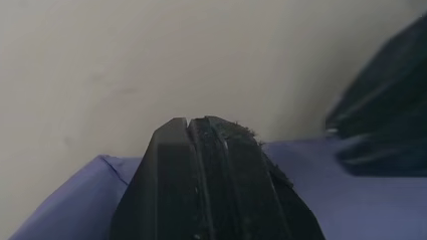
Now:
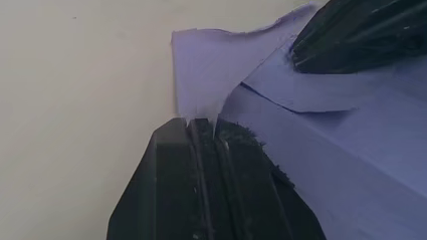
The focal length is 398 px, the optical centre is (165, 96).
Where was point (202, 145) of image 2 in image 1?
on the gripper
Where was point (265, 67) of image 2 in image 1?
hidden
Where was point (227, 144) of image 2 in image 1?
on the gripper
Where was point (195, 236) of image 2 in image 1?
on the gripper
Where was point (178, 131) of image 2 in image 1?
on the gripper
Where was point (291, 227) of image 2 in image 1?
on the gripper
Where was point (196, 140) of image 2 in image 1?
on the gripper
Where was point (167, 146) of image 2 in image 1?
on the gripper
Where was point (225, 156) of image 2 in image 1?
on the gripper
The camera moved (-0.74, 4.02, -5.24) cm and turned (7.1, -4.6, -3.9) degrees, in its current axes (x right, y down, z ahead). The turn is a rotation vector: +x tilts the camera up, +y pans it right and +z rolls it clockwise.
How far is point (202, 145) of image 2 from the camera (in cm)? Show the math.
Match in image 1: it moves with the camera, so can't triangulate
Estimated depth ≈ 7.5 cm
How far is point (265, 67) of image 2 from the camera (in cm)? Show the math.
Match in image 1: hidden, so can't triangulate
Estimated depth ≈ 13.3 cm
